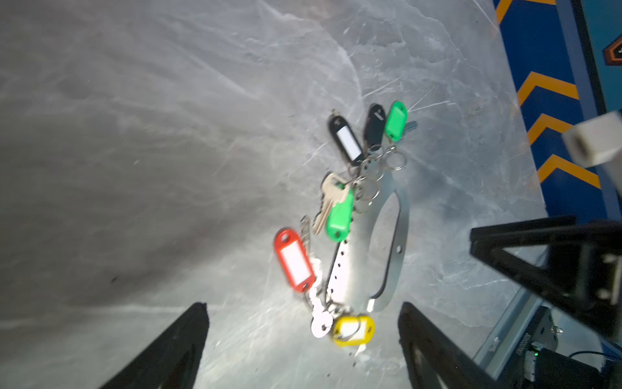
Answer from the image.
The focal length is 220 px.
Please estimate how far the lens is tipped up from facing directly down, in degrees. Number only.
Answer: 29
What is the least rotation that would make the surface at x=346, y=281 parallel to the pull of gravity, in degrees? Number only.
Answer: 87
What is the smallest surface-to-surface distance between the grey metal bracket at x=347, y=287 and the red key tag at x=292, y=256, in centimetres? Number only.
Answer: 2
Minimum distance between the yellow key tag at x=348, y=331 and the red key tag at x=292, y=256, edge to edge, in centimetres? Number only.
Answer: 4
